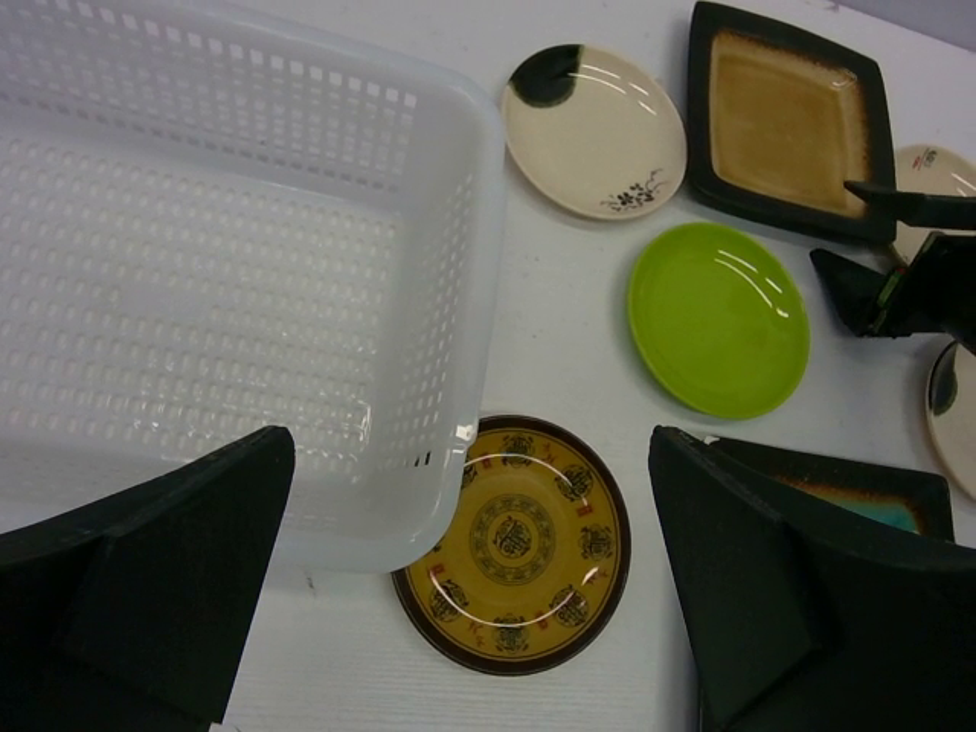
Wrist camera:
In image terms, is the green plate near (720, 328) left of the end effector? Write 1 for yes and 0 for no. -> 0
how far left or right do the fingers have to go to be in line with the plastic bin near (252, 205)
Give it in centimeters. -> left 15 centimeters
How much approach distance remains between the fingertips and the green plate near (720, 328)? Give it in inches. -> 9 inches
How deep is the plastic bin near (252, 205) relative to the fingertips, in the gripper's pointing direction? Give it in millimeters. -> 239 millimeters
